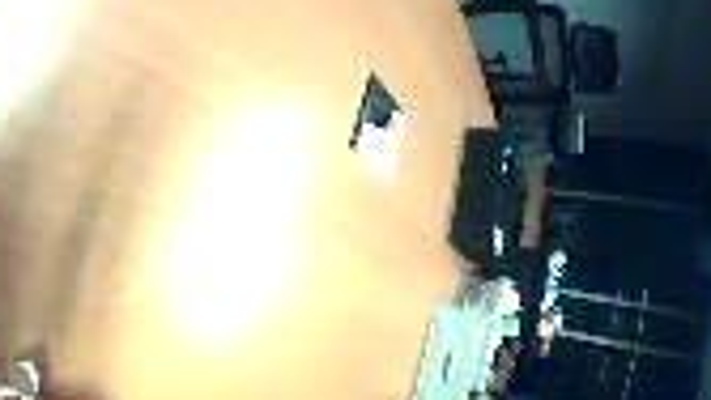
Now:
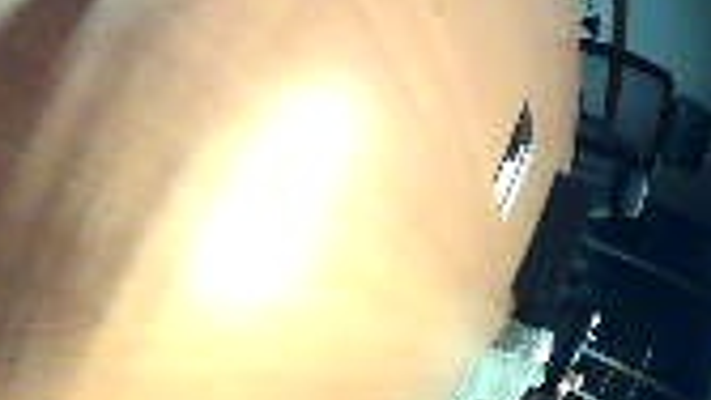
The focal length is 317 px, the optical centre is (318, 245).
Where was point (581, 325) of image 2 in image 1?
[544, 268]
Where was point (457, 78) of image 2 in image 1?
[260, 80]
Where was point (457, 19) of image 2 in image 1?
[245, 40]
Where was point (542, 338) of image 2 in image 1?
[503, 287]
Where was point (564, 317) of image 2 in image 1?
[523, 263]
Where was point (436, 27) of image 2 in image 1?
[222, 54]
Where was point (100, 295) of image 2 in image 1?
[36, 249]
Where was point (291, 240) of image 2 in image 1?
[142, 211]
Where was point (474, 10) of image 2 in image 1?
[265, 27]
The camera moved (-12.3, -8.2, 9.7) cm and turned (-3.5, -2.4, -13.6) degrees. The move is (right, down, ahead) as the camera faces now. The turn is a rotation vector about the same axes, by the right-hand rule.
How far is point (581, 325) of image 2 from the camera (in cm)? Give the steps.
In image 1: (544, 268)
Lens distortion: too large to triangulate
Estimated depth ≈ 108.1 cm
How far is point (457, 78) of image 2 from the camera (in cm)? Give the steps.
In image 1: (260, 80)
Lens distortion: too large to triangulate
Estimated depth ≈ 23.8 cm
